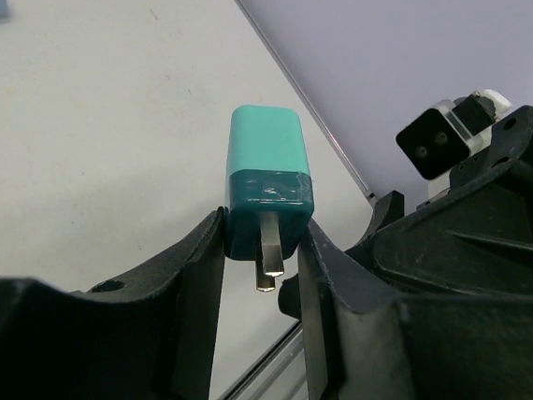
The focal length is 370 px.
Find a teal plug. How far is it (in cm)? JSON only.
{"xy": [268, 182], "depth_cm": 11.3}
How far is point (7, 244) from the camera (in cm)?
33.0
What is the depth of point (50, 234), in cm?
35.5
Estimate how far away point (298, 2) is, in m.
0.801
